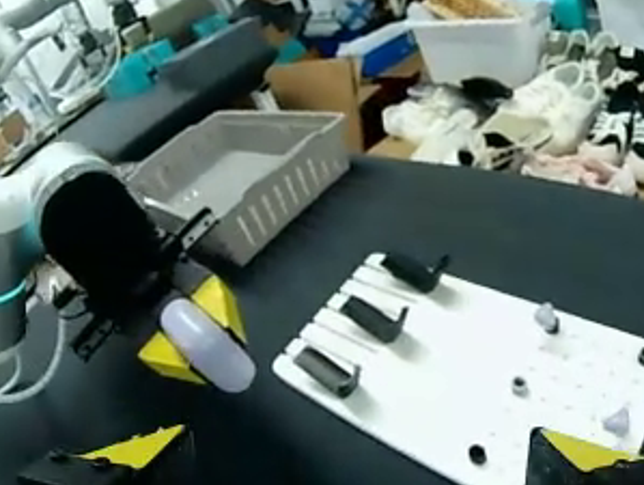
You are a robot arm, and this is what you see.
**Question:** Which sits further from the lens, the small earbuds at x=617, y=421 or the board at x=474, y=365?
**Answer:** The board, by depth.

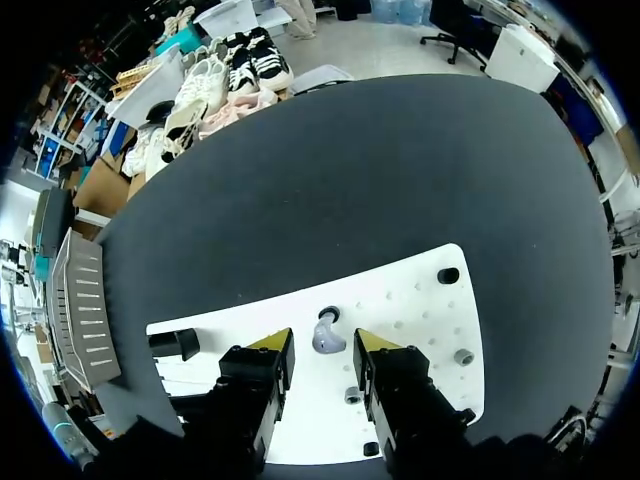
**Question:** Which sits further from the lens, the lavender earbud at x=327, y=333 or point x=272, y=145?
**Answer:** Point x=272, y=145, by depth.

